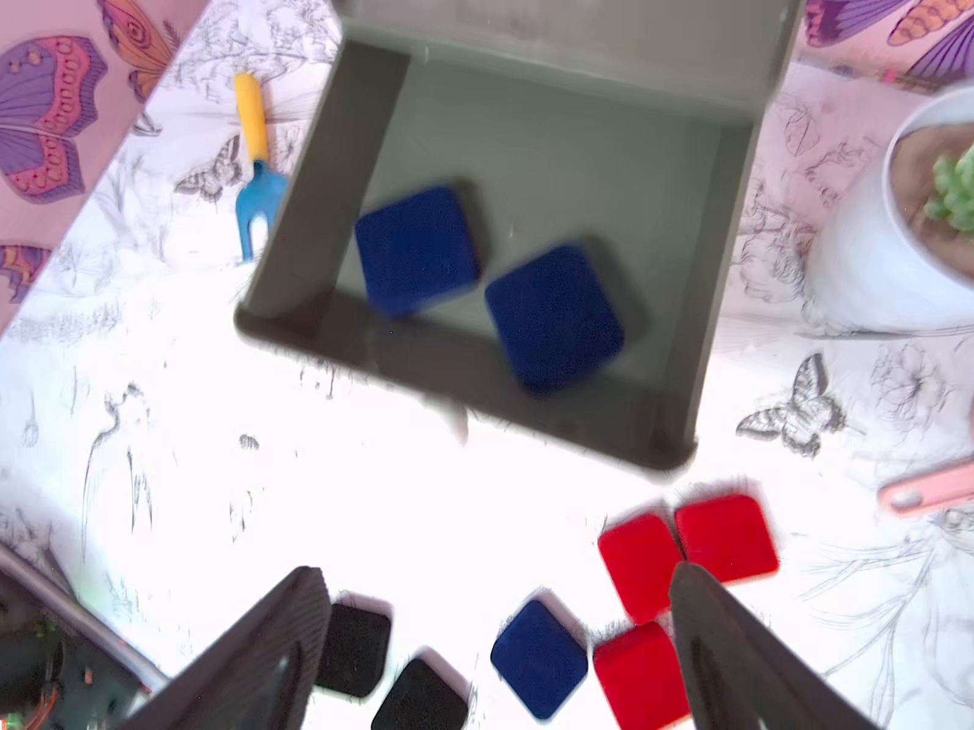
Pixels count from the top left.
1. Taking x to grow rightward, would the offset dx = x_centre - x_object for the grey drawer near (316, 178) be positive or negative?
positive
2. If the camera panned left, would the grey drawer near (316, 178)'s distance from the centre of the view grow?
no
